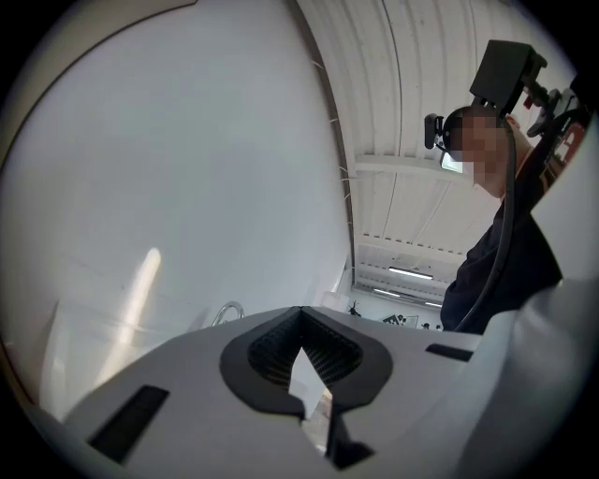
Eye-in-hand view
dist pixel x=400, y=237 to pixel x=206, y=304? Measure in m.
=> approximately 3.35 metres
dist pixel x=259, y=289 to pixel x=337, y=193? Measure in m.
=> approximately 1.54 metres
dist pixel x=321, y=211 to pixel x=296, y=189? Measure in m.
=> approximately 0.54 metres
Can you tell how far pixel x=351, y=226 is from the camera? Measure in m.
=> approximately 2.85 metres
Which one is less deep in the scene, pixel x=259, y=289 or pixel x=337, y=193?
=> pixel x=259, y=289
